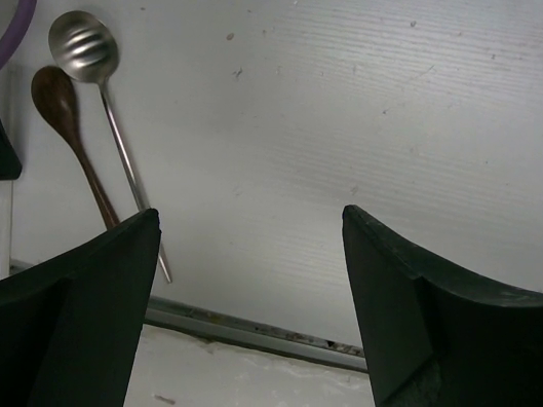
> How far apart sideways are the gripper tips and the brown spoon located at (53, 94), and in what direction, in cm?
left 15.2
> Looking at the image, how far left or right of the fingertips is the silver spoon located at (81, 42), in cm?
left 12.4
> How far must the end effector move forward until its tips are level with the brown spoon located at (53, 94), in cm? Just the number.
15.3
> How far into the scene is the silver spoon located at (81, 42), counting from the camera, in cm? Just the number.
28.7
